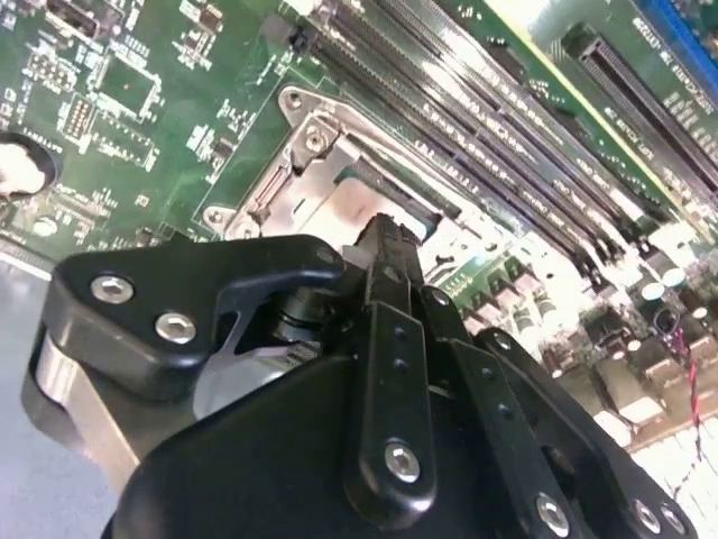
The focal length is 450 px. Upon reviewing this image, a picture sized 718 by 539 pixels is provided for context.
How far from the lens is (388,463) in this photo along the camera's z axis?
61 mm

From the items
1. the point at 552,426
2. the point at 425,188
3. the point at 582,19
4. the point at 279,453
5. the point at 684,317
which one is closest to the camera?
the point at 279,453

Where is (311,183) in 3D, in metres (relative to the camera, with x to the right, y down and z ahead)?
(-0.016, -0.029, 0.155)

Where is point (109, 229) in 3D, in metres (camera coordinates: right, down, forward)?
(-0.099, -0.015, 0.176)

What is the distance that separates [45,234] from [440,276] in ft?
0.529

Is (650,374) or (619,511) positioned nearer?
(619,511)

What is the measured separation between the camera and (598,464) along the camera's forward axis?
0.280 ft

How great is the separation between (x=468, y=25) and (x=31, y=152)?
5.85 inches

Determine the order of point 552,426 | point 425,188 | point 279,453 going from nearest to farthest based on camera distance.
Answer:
1. point 279,453
2. point 552,426
3. point 425,188

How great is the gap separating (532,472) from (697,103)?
0.459 feet

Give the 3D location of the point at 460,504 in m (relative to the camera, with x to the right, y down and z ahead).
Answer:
(0.016, 0.036, 0.067)

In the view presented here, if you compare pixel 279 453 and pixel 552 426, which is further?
pixel 552 426

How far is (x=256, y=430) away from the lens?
64mm

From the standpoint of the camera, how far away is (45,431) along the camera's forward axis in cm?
7.7

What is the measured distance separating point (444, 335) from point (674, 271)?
12.7cm

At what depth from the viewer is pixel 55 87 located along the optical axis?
143 millimetres

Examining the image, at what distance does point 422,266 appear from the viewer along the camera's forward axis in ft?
0.586

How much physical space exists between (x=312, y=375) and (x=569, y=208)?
0.130m

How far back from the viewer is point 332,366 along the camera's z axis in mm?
84

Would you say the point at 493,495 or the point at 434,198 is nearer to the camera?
the point at 493,495

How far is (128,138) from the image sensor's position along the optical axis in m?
0.153

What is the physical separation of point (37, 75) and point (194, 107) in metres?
0.050

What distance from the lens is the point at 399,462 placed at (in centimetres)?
6.2
